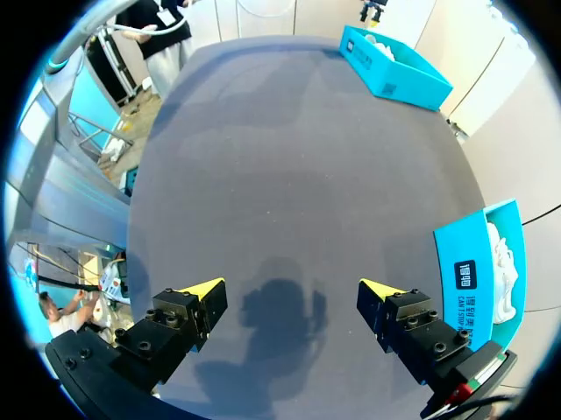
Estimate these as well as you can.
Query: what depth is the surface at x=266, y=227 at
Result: 297 mm
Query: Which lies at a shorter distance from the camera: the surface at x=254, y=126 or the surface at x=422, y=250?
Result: The surface at x=422, y=250
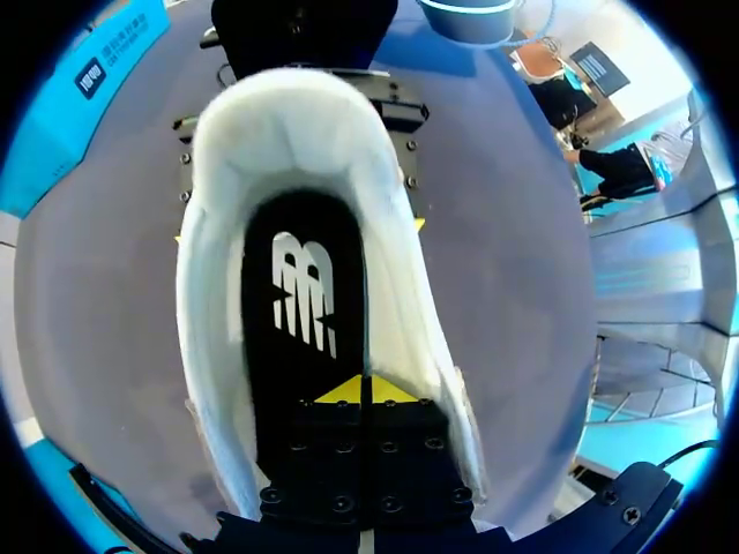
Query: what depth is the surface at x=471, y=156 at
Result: 188 mm
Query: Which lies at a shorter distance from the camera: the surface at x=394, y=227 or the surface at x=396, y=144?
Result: The surface at x=394, y=227
